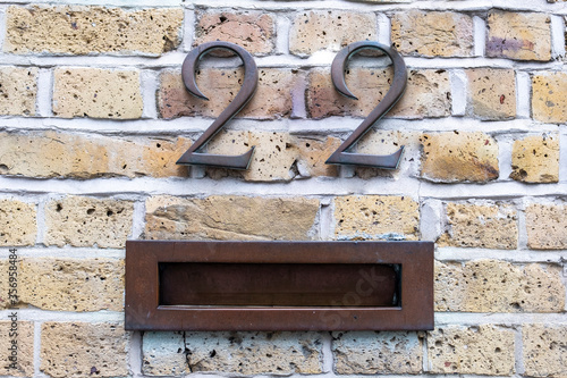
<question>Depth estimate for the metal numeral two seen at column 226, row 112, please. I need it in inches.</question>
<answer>34.3 in</answer>
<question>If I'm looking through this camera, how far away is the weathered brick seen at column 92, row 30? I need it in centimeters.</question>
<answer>89.0 cm</answer>
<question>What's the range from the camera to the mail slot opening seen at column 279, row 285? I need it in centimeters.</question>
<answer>86.6 cm</answer>
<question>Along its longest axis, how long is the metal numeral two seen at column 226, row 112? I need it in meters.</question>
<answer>0.148 m</answer>
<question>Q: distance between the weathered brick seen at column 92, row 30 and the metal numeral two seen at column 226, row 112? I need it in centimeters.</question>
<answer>19.5 cm</answer>
